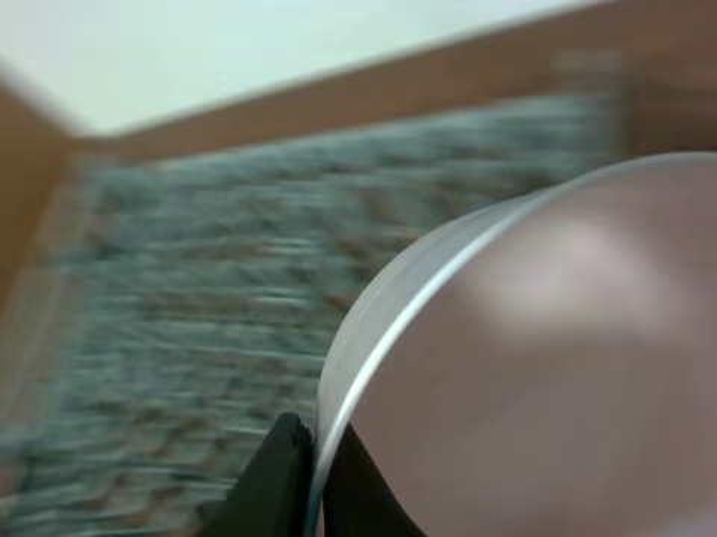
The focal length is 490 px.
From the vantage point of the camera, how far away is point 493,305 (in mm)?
144

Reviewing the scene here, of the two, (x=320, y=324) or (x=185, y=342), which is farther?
(x=185, y=342)

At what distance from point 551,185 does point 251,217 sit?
27.7cm

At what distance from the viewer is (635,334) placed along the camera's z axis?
5.84 inches

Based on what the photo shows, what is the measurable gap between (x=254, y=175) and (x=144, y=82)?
0.778ft

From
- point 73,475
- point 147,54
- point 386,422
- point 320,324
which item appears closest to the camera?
point 386,422

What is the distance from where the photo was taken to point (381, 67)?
0.529m

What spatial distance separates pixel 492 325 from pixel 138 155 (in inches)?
25.60

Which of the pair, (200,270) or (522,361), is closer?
(522,361)

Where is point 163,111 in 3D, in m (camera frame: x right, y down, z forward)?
(-0.271, -0.219, 0.650)

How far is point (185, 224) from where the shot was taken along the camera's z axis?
0.521m

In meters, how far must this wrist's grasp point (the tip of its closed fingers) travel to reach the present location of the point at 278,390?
0.314

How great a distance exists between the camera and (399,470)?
0.139 meters

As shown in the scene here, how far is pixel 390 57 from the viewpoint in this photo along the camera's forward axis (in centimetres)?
52.6

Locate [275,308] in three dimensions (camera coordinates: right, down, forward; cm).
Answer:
(-7.5, 3.6, 43.3)

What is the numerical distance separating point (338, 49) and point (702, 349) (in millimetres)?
477

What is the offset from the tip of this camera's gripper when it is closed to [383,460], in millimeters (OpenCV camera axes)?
(16, 20, 42)

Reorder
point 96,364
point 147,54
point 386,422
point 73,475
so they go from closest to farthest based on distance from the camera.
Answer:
point 386,422 < point 73,475 < point 96,364 < point 147,54

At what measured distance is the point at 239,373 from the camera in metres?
0.419

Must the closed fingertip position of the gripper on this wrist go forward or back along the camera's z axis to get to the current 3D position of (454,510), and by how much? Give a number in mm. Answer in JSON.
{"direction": "forward", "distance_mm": 48}

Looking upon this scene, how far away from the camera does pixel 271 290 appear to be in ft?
1.454

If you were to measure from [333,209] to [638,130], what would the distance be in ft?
0.817

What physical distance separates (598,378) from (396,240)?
268 mm

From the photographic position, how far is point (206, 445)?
0.402 meters

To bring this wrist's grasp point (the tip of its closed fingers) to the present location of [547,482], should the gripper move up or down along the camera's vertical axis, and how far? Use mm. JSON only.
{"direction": "down", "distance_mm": 31}

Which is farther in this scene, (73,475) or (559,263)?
(73,475)

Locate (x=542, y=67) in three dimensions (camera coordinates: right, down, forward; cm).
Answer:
(16.3, -17.9, 44.5)
